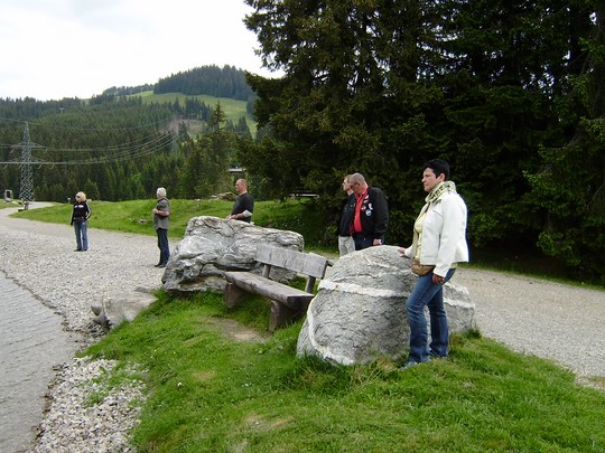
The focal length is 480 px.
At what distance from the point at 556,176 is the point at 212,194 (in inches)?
1873

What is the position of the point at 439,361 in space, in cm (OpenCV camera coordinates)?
(170, 169, 607)

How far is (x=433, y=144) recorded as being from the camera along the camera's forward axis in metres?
19.1

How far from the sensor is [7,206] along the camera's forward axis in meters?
58.3

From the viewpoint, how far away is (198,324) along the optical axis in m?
9.10

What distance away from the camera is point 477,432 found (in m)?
4.52

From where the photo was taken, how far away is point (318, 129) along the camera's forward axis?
19.2 metres

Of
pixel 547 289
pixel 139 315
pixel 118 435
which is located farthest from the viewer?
pixel 547 289

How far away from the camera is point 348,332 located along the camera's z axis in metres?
5.98

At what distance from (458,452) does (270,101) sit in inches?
801

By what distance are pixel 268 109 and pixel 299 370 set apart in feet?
60.7

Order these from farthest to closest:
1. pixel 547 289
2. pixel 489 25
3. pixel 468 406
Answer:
pixel 489 25 → pixel 547 289 → pixel 468 406

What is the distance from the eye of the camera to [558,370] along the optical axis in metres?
6.73

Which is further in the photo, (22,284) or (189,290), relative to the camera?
(22,284)

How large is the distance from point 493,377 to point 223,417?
3.21 meters

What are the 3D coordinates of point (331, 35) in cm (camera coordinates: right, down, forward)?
(112, -756, 1877)

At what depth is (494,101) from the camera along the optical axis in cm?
1773

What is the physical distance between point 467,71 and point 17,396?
18.7 m

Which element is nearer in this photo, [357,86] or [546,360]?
[546,360]

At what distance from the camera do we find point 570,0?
1536 centimetres

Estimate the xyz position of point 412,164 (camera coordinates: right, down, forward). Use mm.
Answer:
(4641, -2605, 20298)

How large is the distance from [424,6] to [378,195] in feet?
47.5
